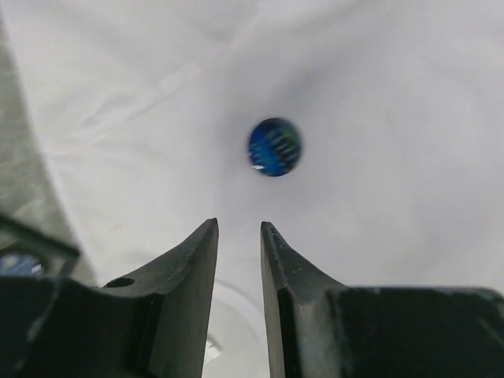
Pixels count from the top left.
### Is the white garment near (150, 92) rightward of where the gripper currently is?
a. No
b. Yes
a

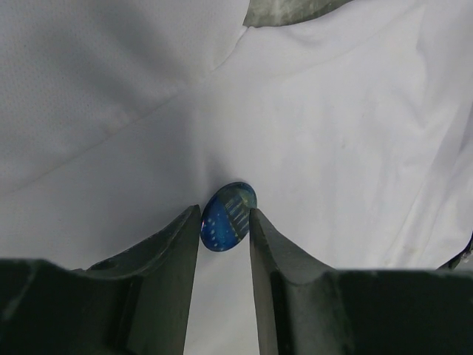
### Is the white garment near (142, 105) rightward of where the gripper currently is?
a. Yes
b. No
b

